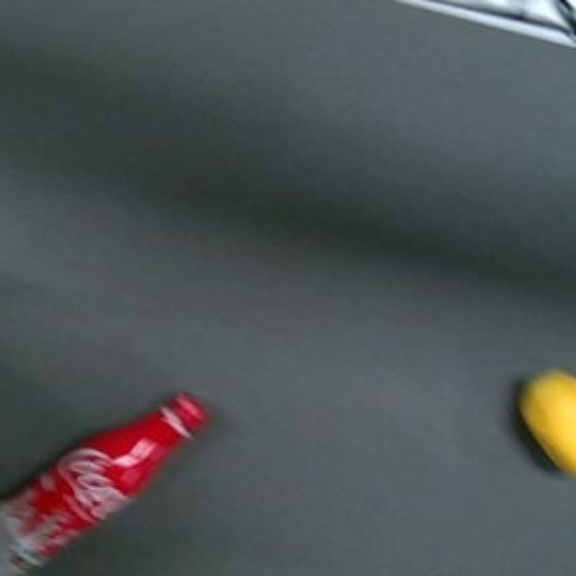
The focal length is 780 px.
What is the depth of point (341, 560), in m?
0.600
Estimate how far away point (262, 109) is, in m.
0.602
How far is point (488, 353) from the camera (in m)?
0.606
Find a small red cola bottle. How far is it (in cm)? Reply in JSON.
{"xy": [79, 490], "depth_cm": 54.8}
